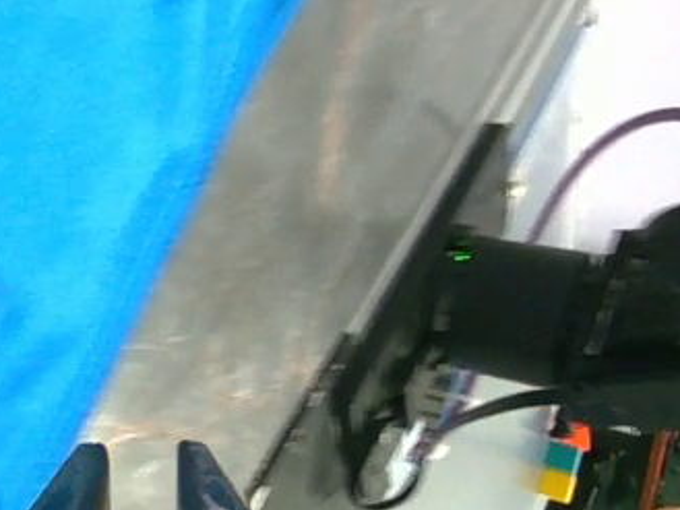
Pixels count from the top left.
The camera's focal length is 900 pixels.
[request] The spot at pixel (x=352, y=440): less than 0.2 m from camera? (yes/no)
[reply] No.
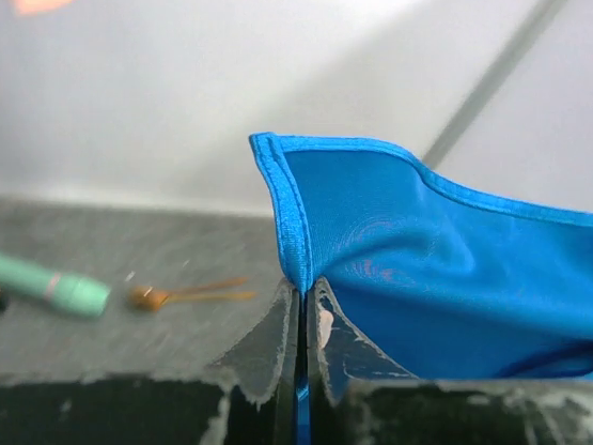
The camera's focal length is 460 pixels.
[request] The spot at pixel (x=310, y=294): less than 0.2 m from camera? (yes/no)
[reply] Yes.
